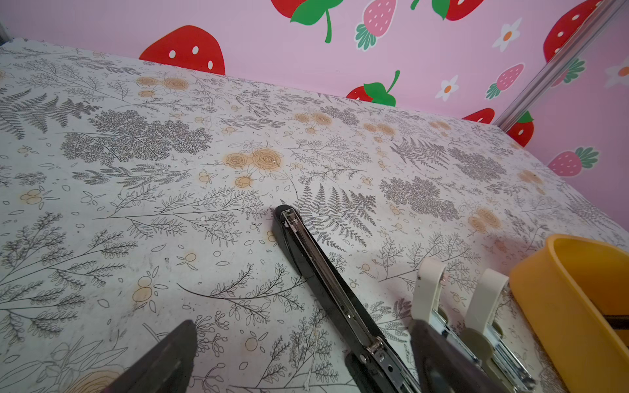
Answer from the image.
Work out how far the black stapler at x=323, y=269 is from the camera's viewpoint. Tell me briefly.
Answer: The camera is separated from the black stapler at x=323, y=269 by 7.7 inches.
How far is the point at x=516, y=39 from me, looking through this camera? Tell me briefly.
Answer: The point at x=516, y=39 sits 21.3 inches from the camera.
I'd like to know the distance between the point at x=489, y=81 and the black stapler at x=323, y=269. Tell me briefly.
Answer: From the point at x=489, y=81 to the black stapler at x=323, y=269 it is 29.3 inches.
